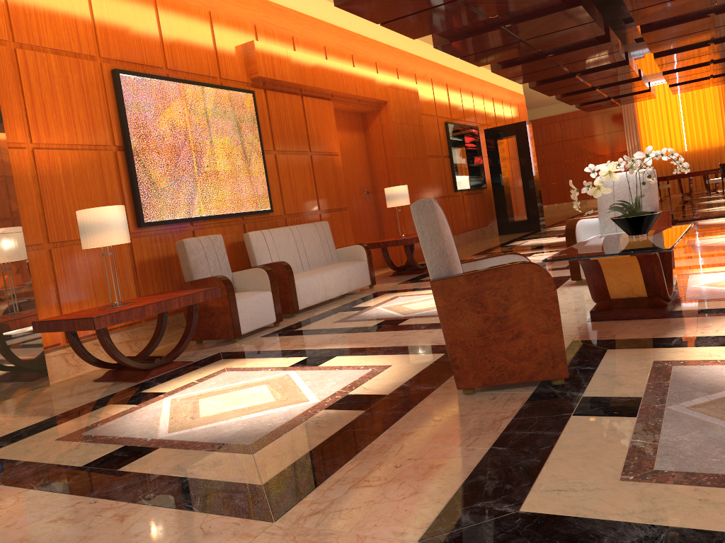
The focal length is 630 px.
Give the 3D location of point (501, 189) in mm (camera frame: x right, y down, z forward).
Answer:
(3220, -1328, 14518)

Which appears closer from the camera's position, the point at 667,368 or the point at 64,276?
the point at 667,368

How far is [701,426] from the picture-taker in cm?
223

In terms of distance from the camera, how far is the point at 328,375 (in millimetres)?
3813

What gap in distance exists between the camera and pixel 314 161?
8468mm

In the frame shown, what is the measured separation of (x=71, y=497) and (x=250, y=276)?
3613 millimetres

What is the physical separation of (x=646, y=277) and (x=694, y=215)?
29.2ft

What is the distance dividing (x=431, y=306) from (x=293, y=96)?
380 cm

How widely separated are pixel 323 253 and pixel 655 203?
12.4 feet

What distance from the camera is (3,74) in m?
4.82

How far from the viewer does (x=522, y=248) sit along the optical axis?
10370mm

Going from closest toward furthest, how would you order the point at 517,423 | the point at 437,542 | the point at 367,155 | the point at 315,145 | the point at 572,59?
the point at 437,542 < the point at 517,423 < the point at 315,145 < the point at 367,155 < the point at 572,59

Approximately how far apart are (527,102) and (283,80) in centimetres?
1720

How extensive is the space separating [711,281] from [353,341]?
9.38 feet

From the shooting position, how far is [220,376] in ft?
13.9

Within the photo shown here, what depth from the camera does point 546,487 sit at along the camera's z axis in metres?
1.96

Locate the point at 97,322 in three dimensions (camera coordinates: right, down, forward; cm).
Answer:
(-173, 50, 410)

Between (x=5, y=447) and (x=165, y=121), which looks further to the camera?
(x=165, y=121)

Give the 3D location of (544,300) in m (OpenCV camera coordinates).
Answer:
(0.83, 0.25, 2.88)

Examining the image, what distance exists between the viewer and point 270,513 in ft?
6.78

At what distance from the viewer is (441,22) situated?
8.24 metres

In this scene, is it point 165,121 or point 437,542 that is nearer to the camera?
point 437,542

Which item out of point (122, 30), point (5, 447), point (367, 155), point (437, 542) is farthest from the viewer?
point (367, 155)
